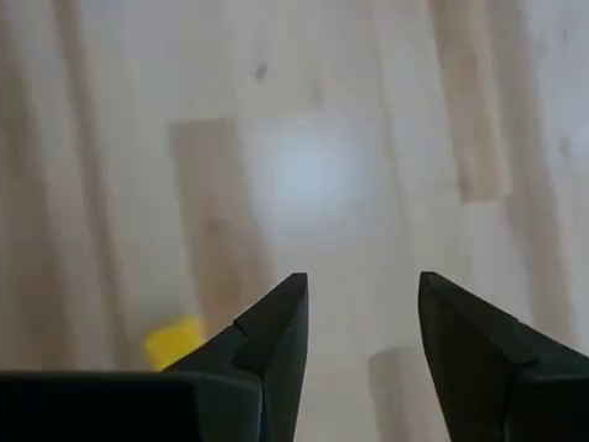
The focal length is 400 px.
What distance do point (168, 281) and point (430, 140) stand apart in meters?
0.180

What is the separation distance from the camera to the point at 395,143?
0.247 metres

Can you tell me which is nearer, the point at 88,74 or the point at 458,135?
the point at 88,74

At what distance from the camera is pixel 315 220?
0.231 metres

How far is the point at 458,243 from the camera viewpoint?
255 mm

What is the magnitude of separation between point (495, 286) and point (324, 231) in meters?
0.129

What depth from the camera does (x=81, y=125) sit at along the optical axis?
0.662 feet

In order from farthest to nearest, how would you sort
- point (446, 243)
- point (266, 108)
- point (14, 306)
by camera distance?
point (446, 243), point (266, 108), point (14, 306)

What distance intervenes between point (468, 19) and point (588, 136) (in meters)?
0.134

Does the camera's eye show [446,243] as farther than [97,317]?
Yes

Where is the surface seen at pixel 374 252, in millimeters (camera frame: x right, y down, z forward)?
(49, 19, 239)

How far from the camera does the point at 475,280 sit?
25.8 centimetres

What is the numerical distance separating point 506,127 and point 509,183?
40 mm

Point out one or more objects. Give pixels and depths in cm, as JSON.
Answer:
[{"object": "yellow block", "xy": [174, 340], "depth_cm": 19.3}]

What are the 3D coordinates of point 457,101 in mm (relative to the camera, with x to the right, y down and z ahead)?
(110, -81, 261)

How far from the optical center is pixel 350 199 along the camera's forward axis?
23.7 cm

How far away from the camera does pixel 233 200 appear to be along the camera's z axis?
219mm

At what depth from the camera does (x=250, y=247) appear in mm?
220
